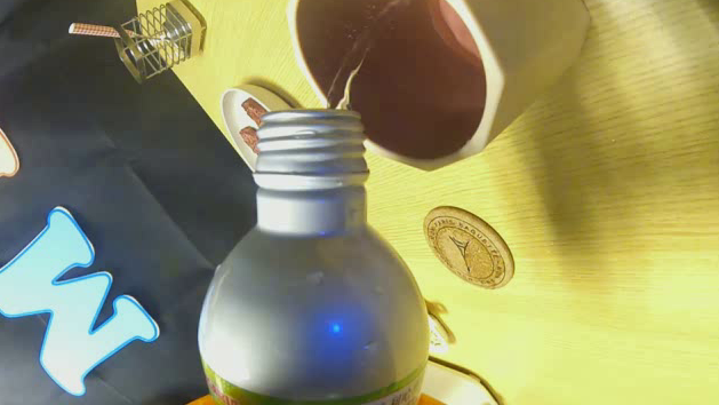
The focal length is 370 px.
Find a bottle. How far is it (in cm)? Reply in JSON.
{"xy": [313, 332], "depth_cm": 7.8}
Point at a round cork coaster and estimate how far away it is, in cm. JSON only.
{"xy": [471, 249], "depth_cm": 37.0}
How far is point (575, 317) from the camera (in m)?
0.310
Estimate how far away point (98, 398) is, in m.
0.640
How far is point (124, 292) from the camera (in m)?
0.669
